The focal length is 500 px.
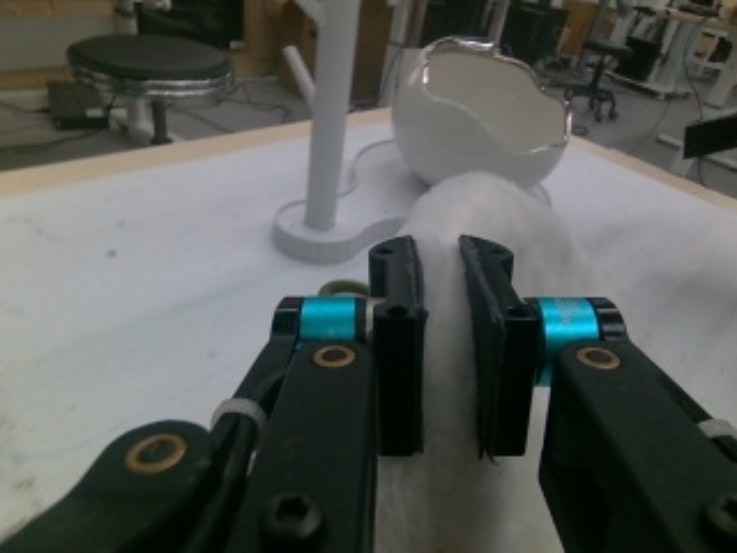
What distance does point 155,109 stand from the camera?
3.756ft

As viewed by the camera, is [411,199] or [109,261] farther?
[411,199]

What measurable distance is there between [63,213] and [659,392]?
0.347 meters

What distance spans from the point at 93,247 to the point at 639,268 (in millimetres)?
373

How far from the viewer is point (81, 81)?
98.9 centimetres

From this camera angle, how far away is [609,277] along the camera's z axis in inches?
13.92

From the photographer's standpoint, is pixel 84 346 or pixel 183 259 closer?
pixel 84 346

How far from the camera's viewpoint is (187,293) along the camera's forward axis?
274mm

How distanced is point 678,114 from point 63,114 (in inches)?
155.21

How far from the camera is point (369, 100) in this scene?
261.1 cm

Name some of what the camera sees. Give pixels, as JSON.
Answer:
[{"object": "plush", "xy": [503, 217]}]

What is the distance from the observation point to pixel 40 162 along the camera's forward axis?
5.525ft

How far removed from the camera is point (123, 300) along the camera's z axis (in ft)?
0.861

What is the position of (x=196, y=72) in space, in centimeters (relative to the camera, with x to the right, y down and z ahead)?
(-34.8, -41.6, 103.4)

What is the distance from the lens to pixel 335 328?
89mm

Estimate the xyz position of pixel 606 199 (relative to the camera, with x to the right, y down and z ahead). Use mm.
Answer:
(233, -75, 475)

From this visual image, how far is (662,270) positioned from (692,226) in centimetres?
11.7

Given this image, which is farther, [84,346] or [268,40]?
[268,40]
